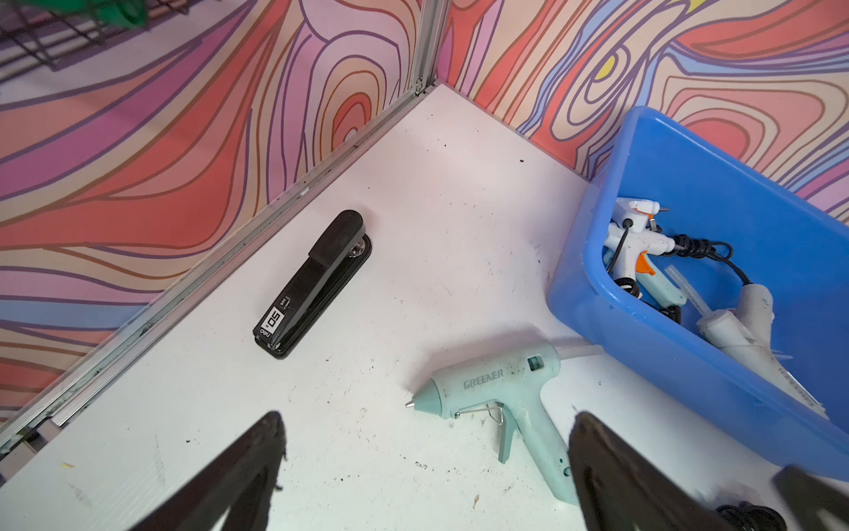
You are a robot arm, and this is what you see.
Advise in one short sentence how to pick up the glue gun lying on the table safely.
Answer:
Grip it by the handle and keep clear of the metal nozzle, which may be hot.
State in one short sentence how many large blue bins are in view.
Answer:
There is one large blue bin.
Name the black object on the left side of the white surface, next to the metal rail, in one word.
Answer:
Stapler
Would you say the black stapler at (316, 284) is less than 9 cm from the gripper's fingertips? Yes or no?
Answer:
no
